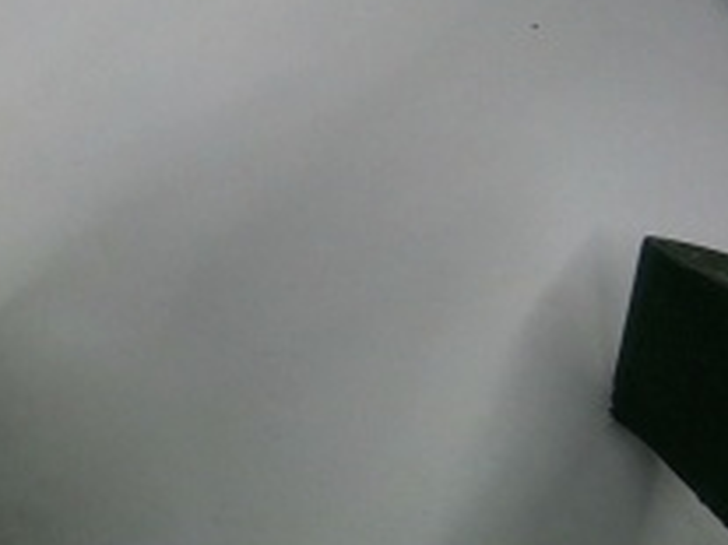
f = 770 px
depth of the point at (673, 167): 5.0 in.
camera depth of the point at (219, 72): 4.7 in.
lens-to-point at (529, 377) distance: 4.3 in.
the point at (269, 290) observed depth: 4.3 in.
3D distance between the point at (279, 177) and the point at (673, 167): 2.4 in.
